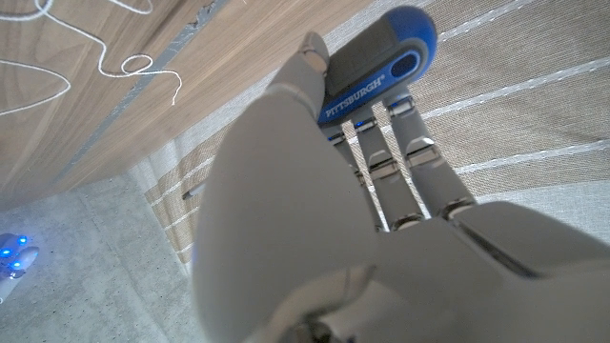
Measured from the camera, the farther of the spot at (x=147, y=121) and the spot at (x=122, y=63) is the spot at (x=147, y=121).
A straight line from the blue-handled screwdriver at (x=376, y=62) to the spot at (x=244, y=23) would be twenty-four centimetres long.
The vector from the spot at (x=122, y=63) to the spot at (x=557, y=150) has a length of sixty-one centimetres.
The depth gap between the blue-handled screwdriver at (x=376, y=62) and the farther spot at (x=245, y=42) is twenty-one centimetres.
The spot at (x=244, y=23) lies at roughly twenty-six centimetres from the camera.
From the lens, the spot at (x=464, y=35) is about thirty-three centimetres away.
